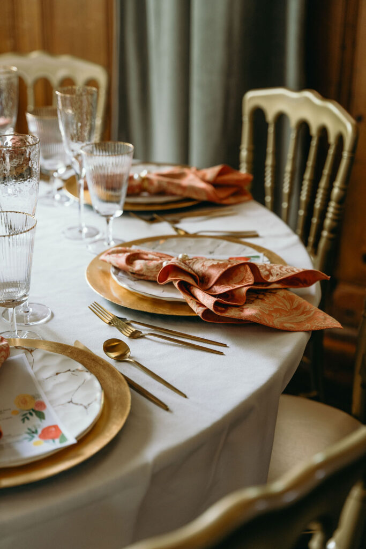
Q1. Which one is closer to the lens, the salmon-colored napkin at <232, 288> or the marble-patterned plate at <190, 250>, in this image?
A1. Should be the salmon-colored napkin.

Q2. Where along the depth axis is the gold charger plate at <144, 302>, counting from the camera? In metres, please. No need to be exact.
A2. Looks like 1.3 meters.

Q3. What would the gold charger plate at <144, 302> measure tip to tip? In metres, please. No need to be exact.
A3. It measures roughly 0.3 meters.

